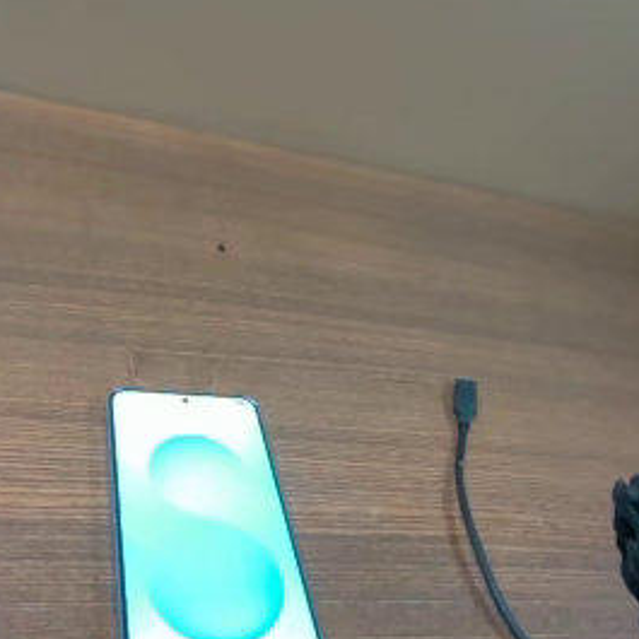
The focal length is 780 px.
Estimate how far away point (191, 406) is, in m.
0.356
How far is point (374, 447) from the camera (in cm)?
37.8
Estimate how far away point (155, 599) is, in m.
0.269
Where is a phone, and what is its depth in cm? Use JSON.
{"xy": [213, 582], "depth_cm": 28.1}
